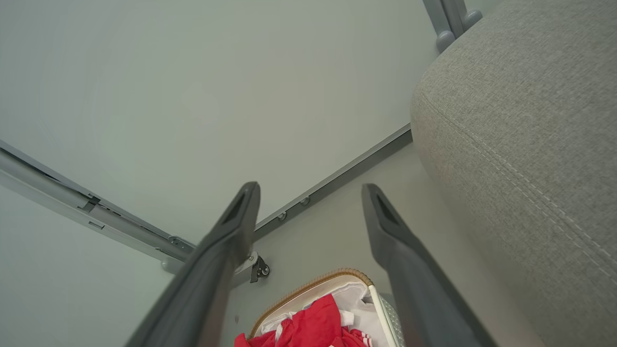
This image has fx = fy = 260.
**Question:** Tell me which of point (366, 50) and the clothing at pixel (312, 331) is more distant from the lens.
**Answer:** point (366, 50)

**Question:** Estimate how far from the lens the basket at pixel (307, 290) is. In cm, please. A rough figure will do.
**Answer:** 50 centimetres

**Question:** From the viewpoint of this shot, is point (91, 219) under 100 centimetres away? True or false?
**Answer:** true

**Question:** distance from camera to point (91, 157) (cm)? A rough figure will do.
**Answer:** 64 centimetres

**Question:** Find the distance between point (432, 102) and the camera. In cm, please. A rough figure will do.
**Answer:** 32 centimetres

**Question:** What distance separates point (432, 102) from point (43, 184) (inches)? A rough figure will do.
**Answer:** 35 inches

